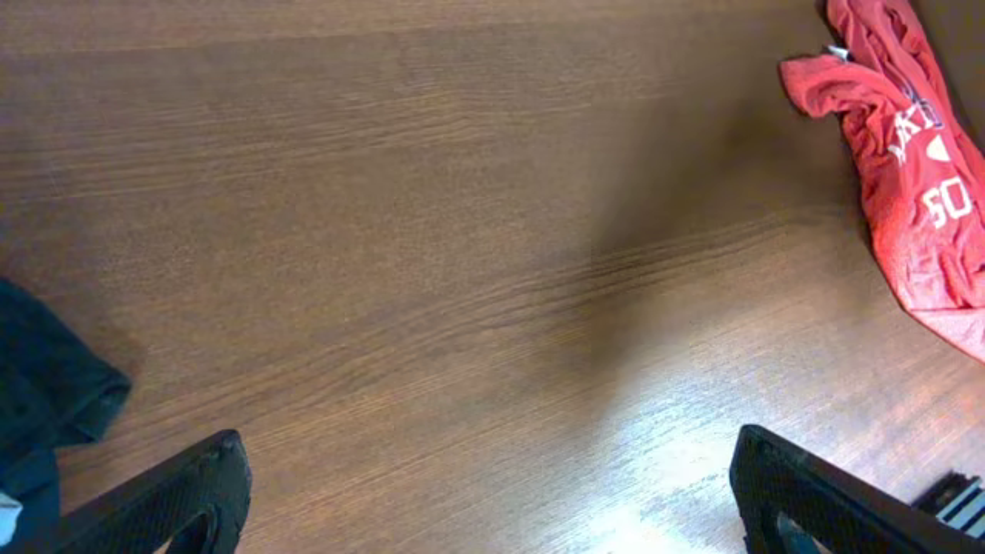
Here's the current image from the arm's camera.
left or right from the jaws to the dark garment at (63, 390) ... Left
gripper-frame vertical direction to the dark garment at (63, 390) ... Down
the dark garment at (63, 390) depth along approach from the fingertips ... 146mm
